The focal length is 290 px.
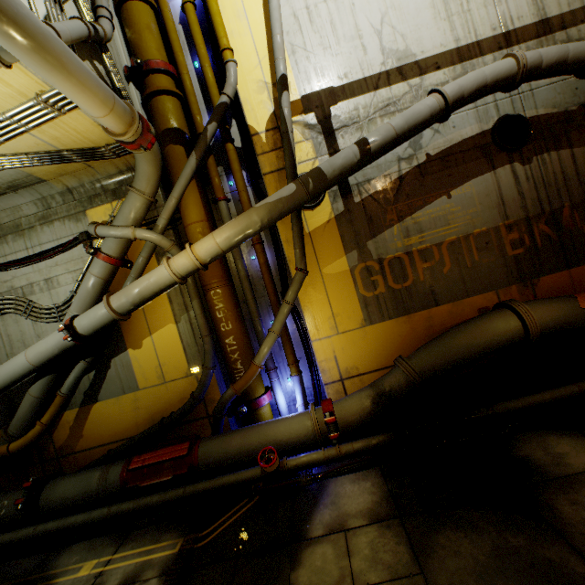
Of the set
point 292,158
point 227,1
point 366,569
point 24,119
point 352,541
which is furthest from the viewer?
point 227,1

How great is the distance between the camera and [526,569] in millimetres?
2875

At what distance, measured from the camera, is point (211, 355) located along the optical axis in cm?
672

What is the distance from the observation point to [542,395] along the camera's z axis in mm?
5074

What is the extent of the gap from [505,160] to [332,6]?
17.1ft

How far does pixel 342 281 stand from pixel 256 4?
21.7 feet

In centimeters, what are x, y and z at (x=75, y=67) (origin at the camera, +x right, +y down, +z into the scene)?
(-272, -282, 367)

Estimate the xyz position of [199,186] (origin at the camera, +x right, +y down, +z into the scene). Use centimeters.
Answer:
(-214, -244, 675)

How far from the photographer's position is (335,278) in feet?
22.3

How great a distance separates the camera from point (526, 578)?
281 centimetres

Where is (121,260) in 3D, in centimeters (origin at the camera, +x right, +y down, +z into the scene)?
(-378, -72, 645)

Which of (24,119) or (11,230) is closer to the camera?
(24,119)

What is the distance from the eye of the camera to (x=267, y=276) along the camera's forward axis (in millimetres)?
6887

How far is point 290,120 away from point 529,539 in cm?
753

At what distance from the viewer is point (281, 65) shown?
618cm

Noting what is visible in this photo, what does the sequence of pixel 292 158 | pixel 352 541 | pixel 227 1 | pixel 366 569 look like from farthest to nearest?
1. pixel 227 1
2. pixel 292 158
3. pixel 352 541
4. pixel 366 569

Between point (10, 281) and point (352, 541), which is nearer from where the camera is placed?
point (352, 541)

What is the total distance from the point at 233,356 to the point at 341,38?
7594 millimetres

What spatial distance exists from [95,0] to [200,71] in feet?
7.24

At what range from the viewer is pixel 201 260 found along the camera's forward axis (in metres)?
5.73

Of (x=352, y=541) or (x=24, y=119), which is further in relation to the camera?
(x=24, y=119)

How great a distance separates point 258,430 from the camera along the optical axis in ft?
19.2

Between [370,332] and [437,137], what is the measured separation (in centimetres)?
465
